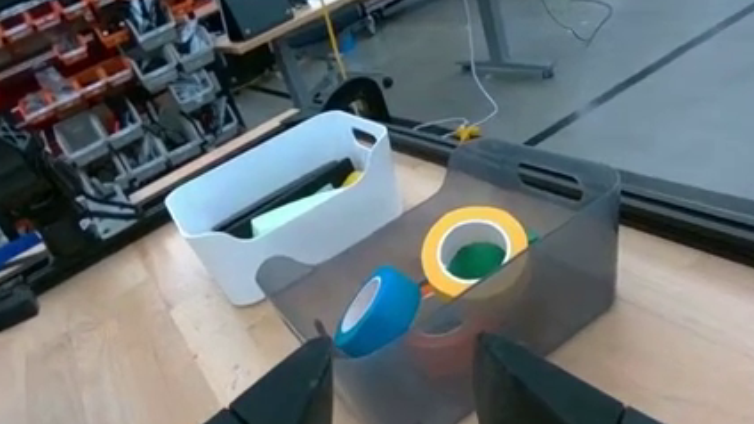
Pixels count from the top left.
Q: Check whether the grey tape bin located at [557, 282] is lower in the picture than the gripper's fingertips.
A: No.
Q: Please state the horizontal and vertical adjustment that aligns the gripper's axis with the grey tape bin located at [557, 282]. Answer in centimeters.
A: Shift 10.7 centimeters right and 6.9 centimeters down.
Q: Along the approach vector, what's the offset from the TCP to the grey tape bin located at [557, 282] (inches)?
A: Roughly 7.7 inches.
